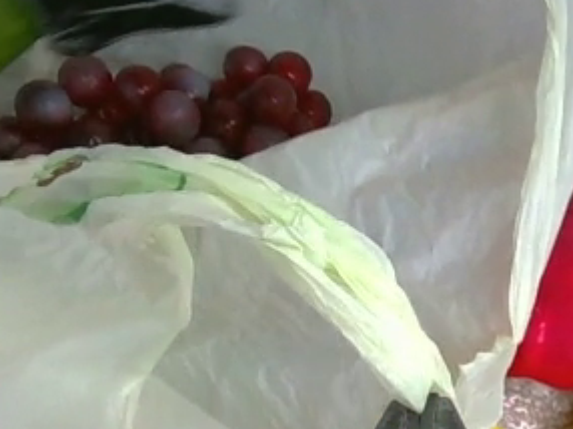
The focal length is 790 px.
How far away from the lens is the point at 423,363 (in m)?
0.133

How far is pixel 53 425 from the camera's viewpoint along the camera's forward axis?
200 millimetres

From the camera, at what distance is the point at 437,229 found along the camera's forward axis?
9.10 inches

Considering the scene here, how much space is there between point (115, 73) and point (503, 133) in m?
0.200

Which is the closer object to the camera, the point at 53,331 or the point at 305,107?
the point at 53,331

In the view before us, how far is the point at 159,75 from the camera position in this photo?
0.352m

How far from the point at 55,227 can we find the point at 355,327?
3.32 inches

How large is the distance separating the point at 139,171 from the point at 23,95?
180 mm

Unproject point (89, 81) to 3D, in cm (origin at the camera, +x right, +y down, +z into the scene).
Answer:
(-7.4, -5.0, 32.8)

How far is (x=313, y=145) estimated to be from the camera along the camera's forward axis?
25.4 centimetres

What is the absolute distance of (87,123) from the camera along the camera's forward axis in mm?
328

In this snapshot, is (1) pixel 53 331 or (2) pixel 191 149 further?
(2) pixel 191 149

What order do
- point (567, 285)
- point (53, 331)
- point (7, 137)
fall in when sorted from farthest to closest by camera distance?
point (7, 137)
point (567, 285)
point (53, 331)

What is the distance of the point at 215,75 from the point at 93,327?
0.686 feet

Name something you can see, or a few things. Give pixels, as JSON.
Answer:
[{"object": "thin pale yellow-green plastic bag", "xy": [179, 355]}]

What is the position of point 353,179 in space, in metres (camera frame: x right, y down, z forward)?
(0.021, -0.011, 0.249)

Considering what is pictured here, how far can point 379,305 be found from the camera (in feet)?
0.439

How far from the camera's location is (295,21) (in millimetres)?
384
